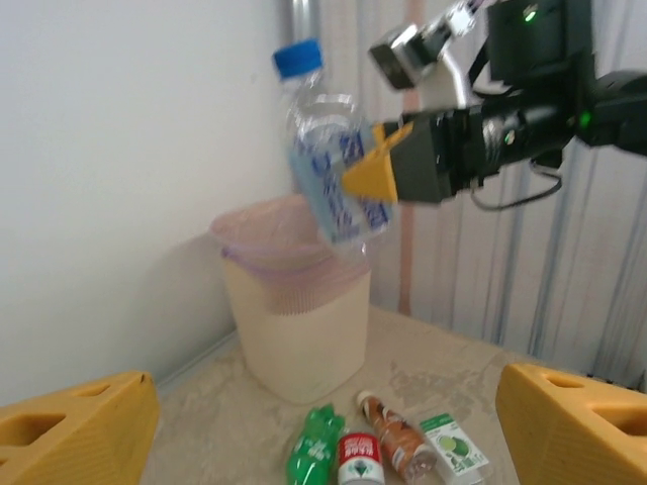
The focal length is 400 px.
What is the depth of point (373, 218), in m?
0.300
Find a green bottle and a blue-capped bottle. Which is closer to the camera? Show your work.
Green bottle: pixel (313, 452), depth ≈ 53.4 cm
Blue-capped bottle: pixel (327, 128), depth ≈ 26.8 cm
Compare the depths: 26.8 < 53.4
Closer: blue-capped bottle
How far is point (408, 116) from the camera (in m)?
0.315
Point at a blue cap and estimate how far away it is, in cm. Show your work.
Location: (299, 58)
Edges: (277, 67), (320, 51)
Size in pixels = sqrt((320 - 277)^2 + (67 - 51)^2) = 46 px
True size ≈ 3.0 cm
Depth = focal length * true size / size in pixels = 400 * 3.0 / 46 = 26.1 cm
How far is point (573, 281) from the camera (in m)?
0.730
